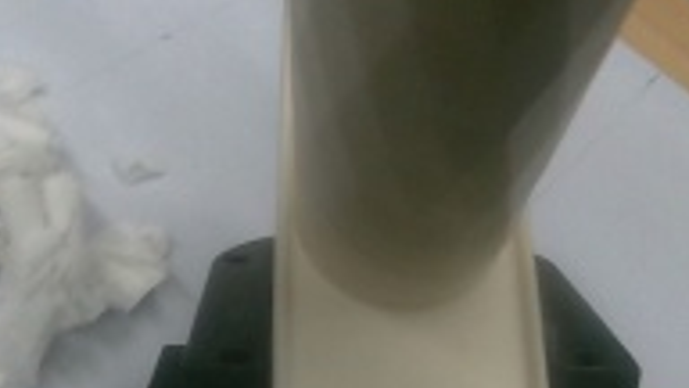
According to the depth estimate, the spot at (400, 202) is 8 centimetres from the camera.
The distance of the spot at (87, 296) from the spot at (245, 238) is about 5 centimetres.
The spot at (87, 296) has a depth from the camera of 18 centimetres.
